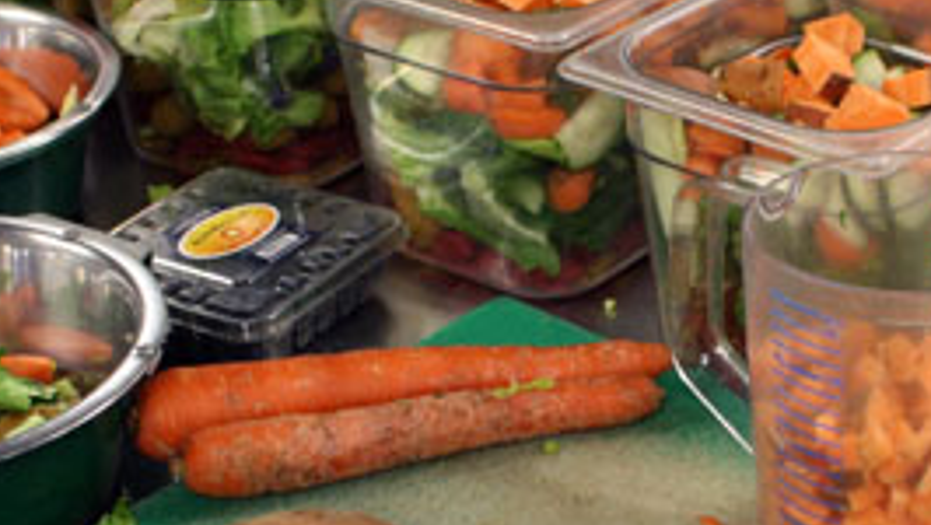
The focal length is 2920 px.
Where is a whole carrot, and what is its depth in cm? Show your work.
Location: (362, 383)
Endpoints: (145, 404), (663, 348)
Size in the image = sqrt((663 - 145)**2 + (404 - 348)**2) = 521 px
Actual size ~ 24.1 cm
Distance from the camera = focal length * actual size / size in the image = 2920 * 24.1 / 521 = 135.1 cm
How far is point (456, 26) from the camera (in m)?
1.358
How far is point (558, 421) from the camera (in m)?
1.351
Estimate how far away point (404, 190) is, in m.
1.463
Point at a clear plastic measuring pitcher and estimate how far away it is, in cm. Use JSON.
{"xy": [894, 369], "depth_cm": 120.7}
